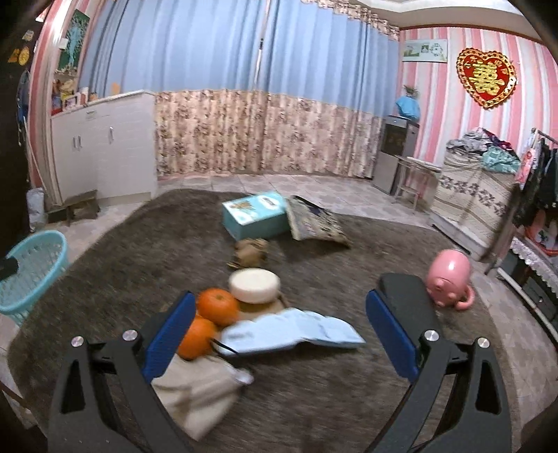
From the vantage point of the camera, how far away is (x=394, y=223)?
0.443m

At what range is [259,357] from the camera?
18.6cm

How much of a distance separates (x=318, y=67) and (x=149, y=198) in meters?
2.244

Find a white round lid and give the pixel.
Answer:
[255, 286]

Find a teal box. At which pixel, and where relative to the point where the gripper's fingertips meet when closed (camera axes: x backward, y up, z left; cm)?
(256,214), offset (-21.5, 6.1, 3.7)

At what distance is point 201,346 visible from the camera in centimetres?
16.5

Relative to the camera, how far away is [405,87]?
2.010m

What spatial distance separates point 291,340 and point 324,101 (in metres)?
2.607

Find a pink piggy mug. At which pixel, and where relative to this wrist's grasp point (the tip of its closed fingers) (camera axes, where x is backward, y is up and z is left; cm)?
[450, 277], offset (-10.8, -3.4, -25.0)

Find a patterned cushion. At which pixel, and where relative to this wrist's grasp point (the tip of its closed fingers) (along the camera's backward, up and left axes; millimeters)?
(316, 222), offset (-219, 48, -59)

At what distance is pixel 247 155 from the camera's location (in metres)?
2.267

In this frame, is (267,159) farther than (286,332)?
Yes

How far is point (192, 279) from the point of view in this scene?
270 millimetres

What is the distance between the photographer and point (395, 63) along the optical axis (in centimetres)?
201.2

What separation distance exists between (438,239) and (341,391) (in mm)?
425

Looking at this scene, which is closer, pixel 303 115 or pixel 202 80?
pixel 202 80

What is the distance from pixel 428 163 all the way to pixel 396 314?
256.7 cm

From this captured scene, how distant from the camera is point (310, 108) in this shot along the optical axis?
2183mm

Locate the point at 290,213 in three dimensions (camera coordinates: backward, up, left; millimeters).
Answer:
(-342, 25, -17)

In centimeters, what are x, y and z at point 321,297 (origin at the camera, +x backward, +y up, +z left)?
(-27.0, -8.9, -5.6)

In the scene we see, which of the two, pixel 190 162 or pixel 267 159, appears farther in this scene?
pixel 267 159

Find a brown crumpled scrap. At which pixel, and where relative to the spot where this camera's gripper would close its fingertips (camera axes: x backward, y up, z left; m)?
(249,252), offset (-0.152, 0.006, 0.040)

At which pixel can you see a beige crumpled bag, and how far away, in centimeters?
[199,390], 12.5 centimeters
